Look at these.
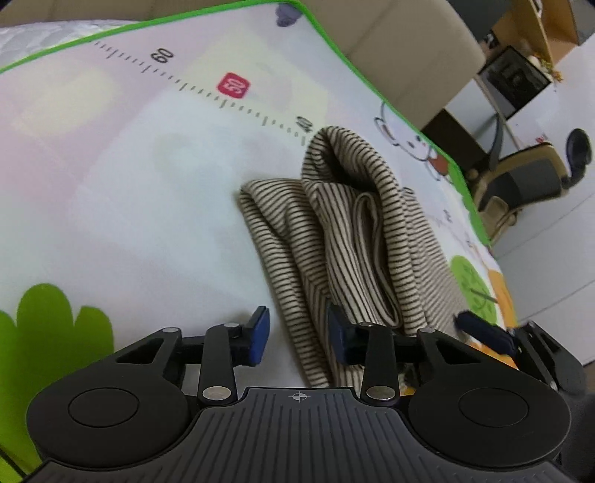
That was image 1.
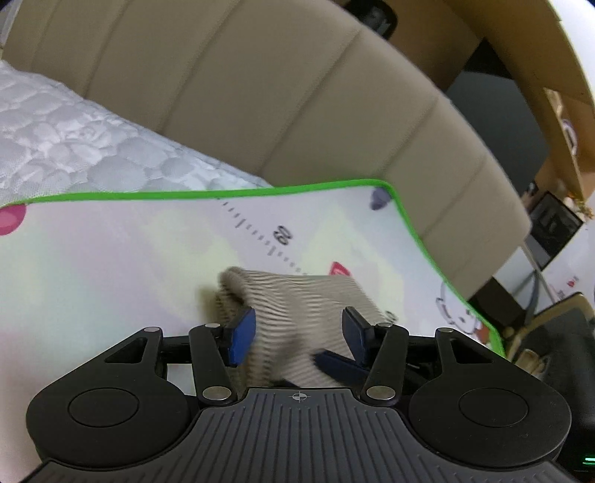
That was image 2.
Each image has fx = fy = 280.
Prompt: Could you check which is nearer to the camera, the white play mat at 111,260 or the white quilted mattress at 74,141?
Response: white play mat

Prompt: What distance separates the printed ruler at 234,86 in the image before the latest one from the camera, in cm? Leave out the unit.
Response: 28.7

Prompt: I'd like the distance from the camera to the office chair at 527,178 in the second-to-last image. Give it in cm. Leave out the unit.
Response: 88.0

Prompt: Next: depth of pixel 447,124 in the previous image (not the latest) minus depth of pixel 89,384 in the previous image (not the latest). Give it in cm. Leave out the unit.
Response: 71.9

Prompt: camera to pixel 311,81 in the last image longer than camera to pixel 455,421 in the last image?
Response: yep

